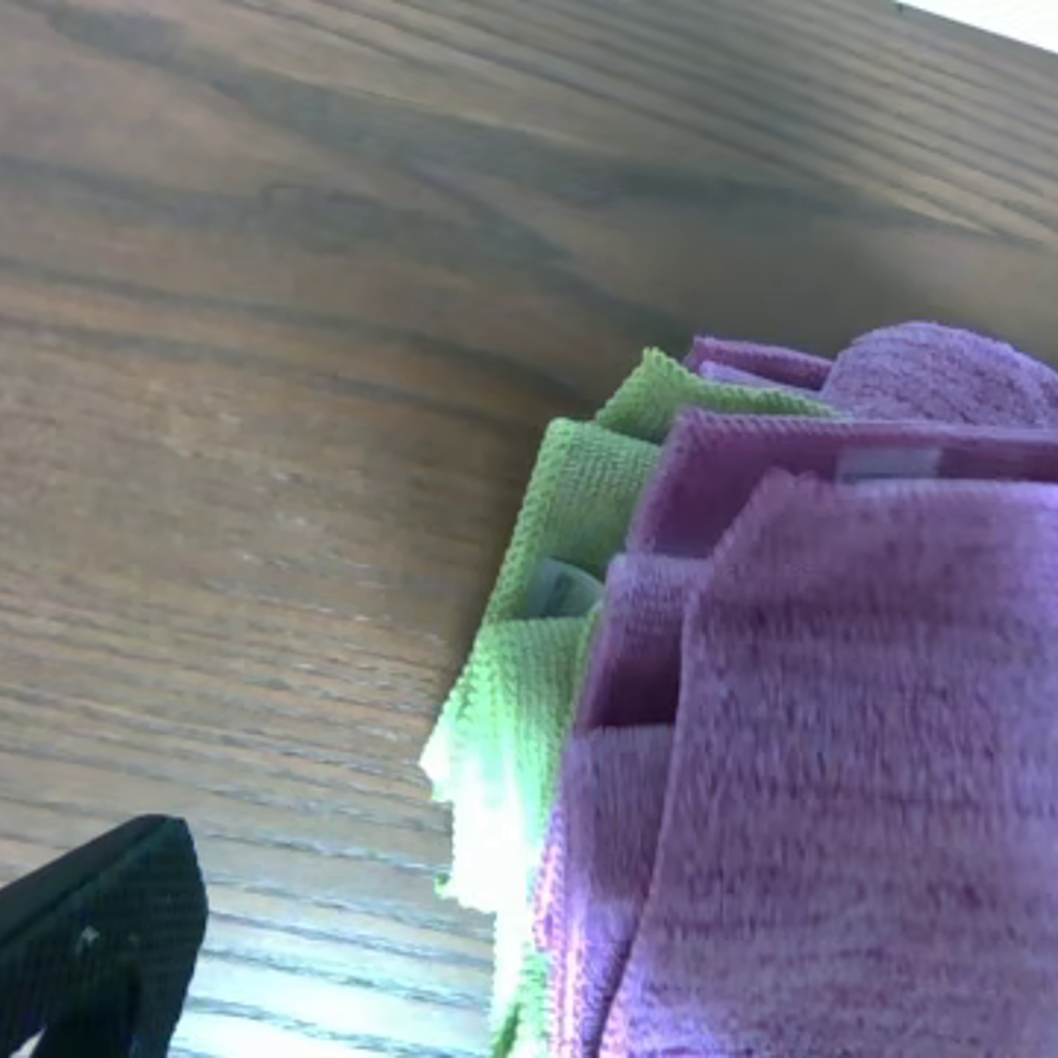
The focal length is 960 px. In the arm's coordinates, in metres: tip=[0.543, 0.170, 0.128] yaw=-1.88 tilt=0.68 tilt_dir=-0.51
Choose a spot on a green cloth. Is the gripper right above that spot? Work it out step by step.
Green cloth: at (492, 750)
Spot straight below the gripper: (563, 817)
Error right in the image ≈ -0.010 m
Error up in the image ≈ 0.009 m
Image right, in the arm's axes = (cos(yaw), sin(yaw)) = (cos(-1.88), sin(-1.88)) = (-0.304, -0.953)
Image up, in the arm's axes = (-sin(yaw), cos(yaw)) = (0.953, -0.304)
Move = error right × image right + error up × image up = -0.010 × (-0.304, -0.953) + 0.009 × (0.953, -0.304) = (0.012, 0.007) m
New position = tip + move = (0.543, 0.170) + (0.012, 0.007) = (0.555, 0.177) m
Length of the move = √(0.012² + 0.007²) = 0.014 m
Lined up (within 0.02 m)? 0.014 < 0.02, so yes
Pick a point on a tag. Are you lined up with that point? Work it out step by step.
Tag: at (565, 589)
Spot straight below the gripper: (563, 817)
Error right in the image ≈ 0.002 m
Error up in the image ≈ 0.040 m
Image right, in the arm's axes = (cos(yaw), sin(yaw)) = (cos(-1.88), sin(-1.88)) = (-0.304, -0.953)
Image up, in the arm's axes = (-sin(yaw), cos(yaw)) = (0.953, -0.304)
Move = error right × image right + error up × image up = 0.002 × (-0.304, -0.953) + 0.040 × (0.953, -0.304) = (0.038, -0.014) m
New position = tip + move = (0.543, 0.170) + (0.038, -0.014) = (0.581, 0.156) m
Length of the move = √(0.038² + (-0.014)²) = 0.040 m
Lined up (within 0.02 m)? 0.040 ≥ 0.02, so no
